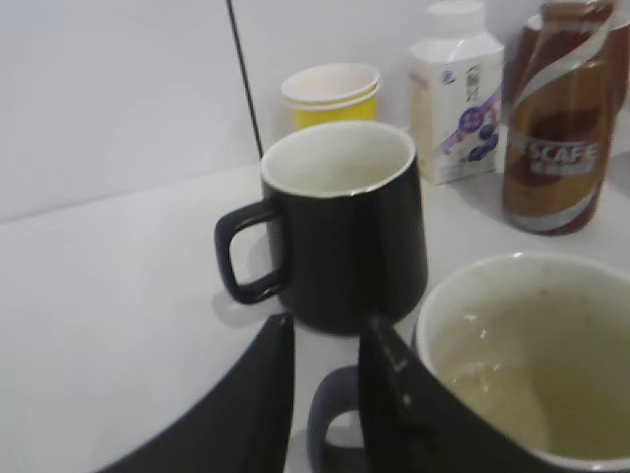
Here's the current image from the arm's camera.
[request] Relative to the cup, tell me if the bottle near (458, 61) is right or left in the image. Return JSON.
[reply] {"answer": "right"}
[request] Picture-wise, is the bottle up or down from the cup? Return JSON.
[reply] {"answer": "up"}
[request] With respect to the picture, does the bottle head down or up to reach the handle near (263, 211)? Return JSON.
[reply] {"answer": "down"}
